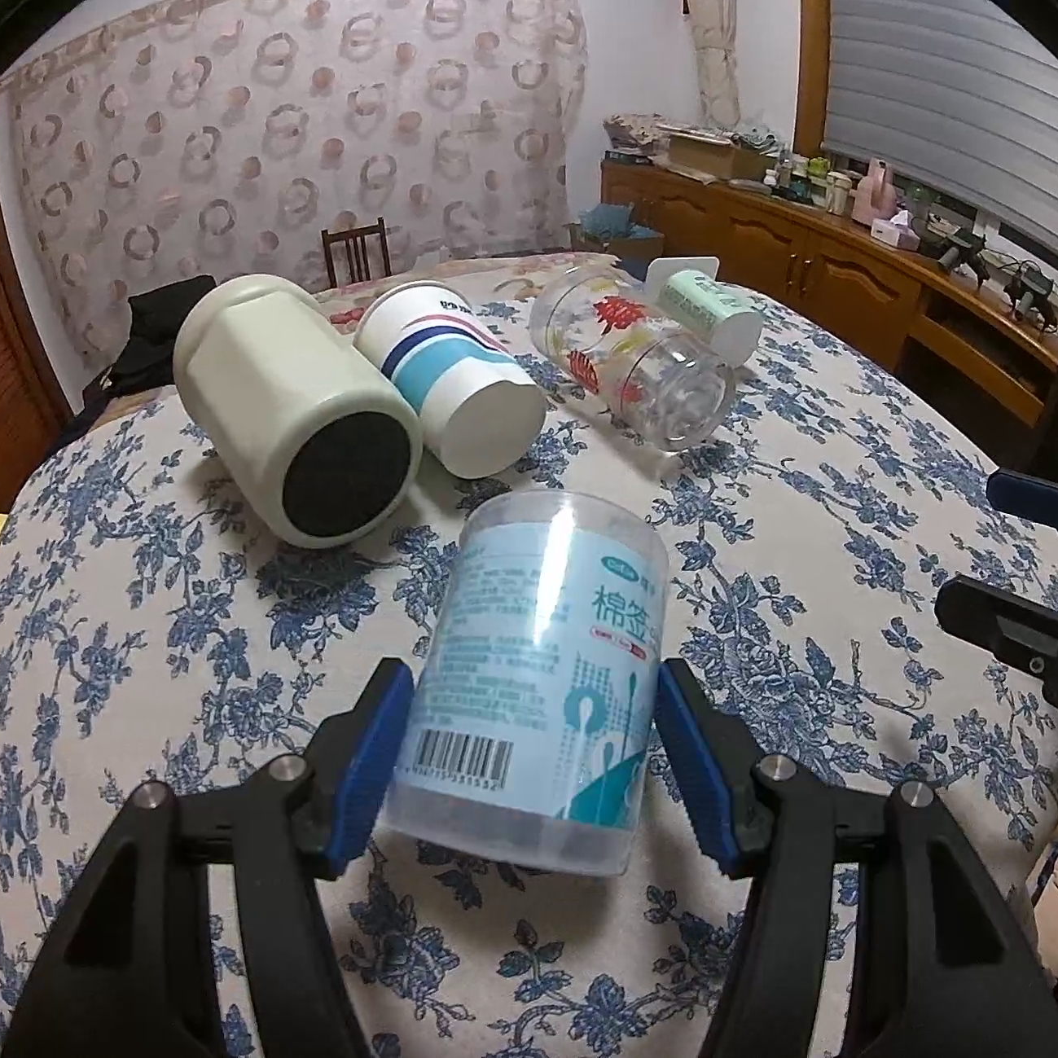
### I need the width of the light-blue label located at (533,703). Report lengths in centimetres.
about 4.8 cm

